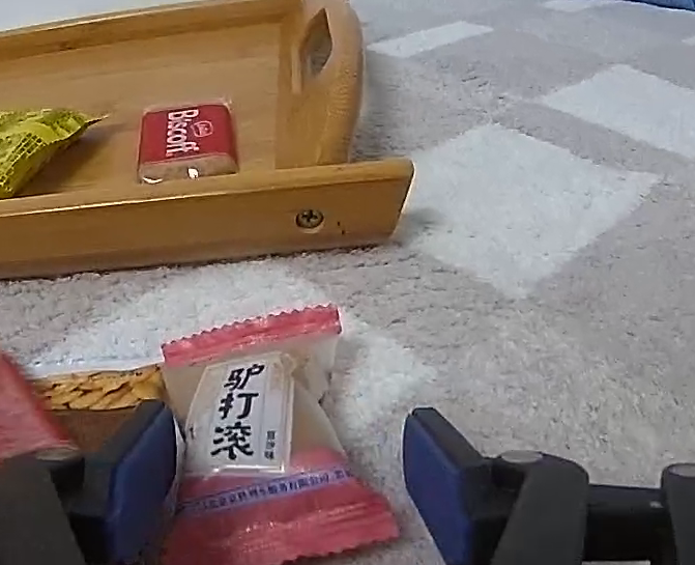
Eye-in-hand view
**Question:** Which is nearest the camera out of the pink-and-white candy packet seen at x=265, y=443 and the point at x=475, y=253?
**Answer:** The pink-and-white candy packet seen at x=265, y=443.

**Question:** Which is nearest the camera out of the point at x=587, y=226 and the point at x=220, y=54?
**Answer:** The point at x=587, y=226.

**Question:** Which is nearest the camera out of the point at x=498, y=156 and the point at x=369, y=447?
**Answer:** The point at x=369, y=447.

**Question:** Guess how far the point at x=381, y=238 is from the lens.
**Answer:** Maybe 240 mm.

**Question:** What is the true 3D distance from the point at x=498, y=156 to the point at x=381, y=238?
**Answer:** The distance is about 82 mm.

**Question:** distance from camera to the point at x=282, y=212?
**Answer:** The camera is 231 mm from the point at x=282, y=212.

